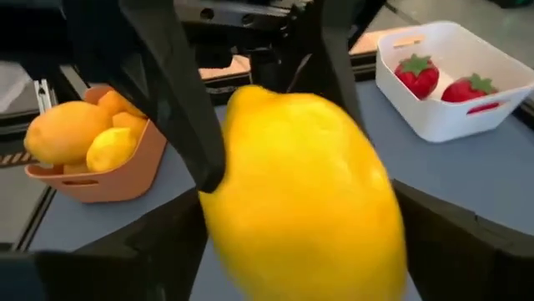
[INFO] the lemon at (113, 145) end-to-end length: 65 mm
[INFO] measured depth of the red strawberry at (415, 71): 408 mm
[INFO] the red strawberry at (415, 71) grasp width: 62 mm
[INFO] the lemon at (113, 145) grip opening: 44 mm
